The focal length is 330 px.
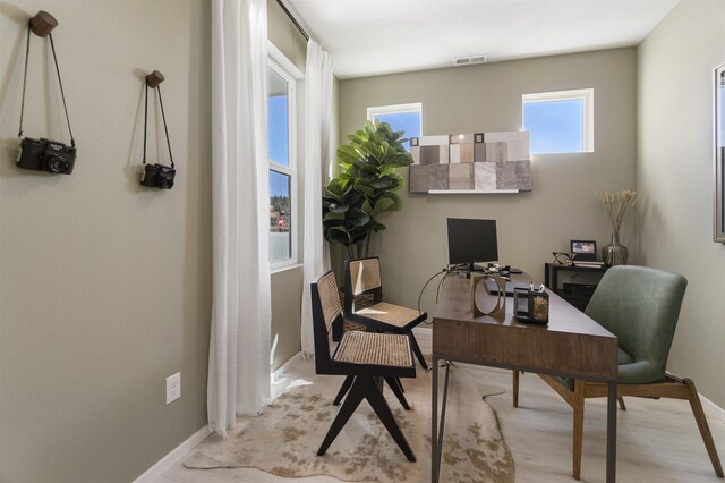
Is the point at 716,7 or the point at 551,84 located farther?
the point at 551,84

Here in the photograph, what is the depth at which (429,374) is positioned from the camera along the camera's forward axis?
2.58 meters

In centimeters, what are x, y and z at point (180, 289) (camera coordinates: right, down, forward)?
(-88, 23, 157)

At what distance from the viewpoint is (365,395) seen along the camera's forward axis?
1668 mm

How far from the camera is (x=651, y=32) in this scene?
2.73m

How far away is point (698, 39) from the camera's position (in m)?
2.19

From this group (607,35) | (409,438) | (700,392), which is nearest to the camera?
(409,438)

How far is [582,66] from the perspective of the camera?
3.10m

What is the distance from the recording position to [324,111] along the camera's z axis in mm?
3066

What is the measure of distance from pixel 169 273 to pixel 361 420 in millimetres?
1359

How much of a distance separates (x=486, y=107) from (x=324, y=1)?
6.03 feet

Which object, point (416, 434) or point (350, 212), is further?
point (350, 212)

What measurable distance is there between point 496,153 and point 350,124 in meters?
1.62

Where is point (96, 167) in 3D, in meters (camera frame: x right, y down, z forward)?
(-0.98, -0.27, 1.20)

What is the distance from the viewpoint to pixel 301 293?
288 centimetres

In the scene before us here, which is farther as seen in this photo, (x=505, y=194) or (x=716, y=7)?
(x=505, y=194)

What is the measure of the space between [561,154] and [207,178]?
3.14m

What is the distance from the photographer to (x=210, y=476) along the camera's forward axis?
1.50 metres

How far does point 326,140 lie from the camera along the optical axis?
314cm

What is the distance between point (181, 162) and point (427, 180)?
2426 millimetres

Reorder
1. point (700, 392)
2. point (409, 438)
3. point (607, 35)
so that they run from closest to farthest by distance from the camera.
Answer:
point (409, 438) → point (700, 392) → point (607, 35)

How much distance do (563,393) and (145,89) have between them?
236cm

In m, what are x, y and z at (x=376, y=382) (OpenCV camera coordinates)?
(0.08, 0.75, 1.73)
